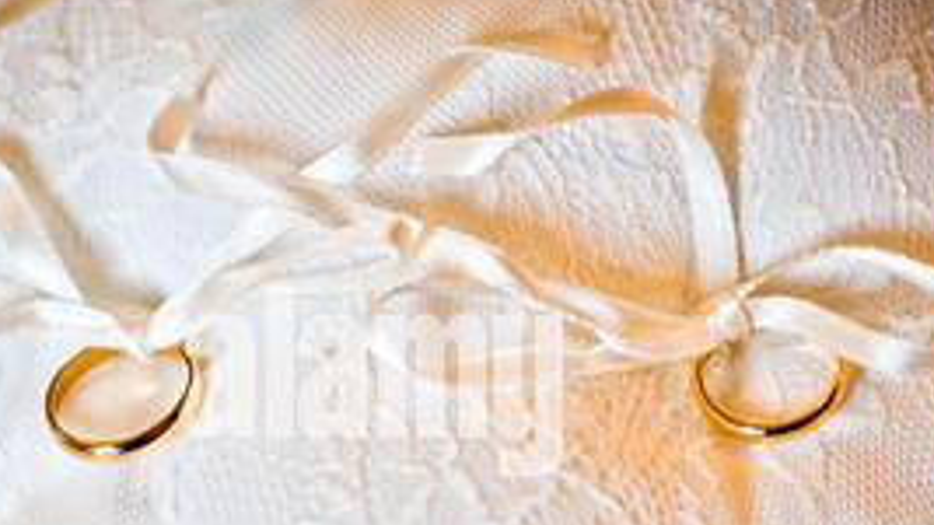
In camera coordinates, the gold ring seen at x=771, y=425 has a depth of 23.5 centimeters.
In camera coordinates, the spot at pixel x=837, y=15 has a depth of 24.6 centimeters.
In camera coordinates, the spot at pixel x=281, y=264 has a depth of 24.5 centimeters.
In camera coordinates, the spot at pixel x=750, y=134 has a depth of 24.5 centimeters.
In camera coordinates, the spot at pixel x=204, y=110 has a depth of 25.8 centimeters.
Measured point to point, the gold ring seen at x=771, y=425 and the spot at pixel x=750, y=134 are 4.4 centimeters apart.
